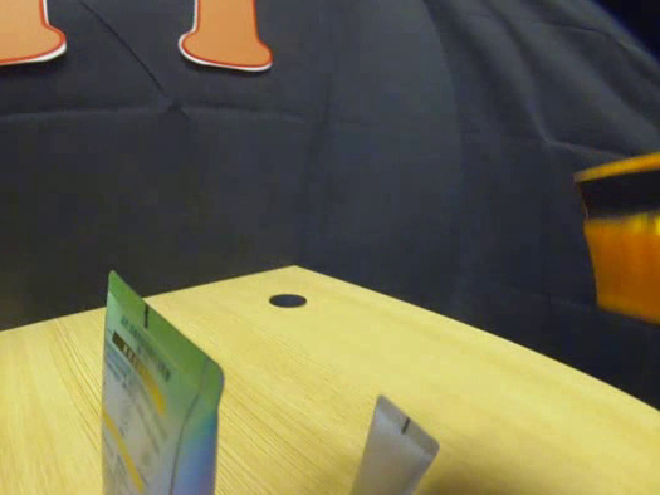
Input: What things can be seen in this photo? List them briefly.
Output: Wooden table with a round hole, green packet, grey tube-like item, dark cloth, orange cutout shapes, blurry orange object
Input: Where along the depth axis is the upright tube @ (155, 450), counting from the camera in centimetres? Number only.
Output: 7
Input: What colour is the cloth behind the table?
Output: The cloth is very dark, close to black.
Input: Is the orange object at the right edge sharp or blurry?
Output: Blurry
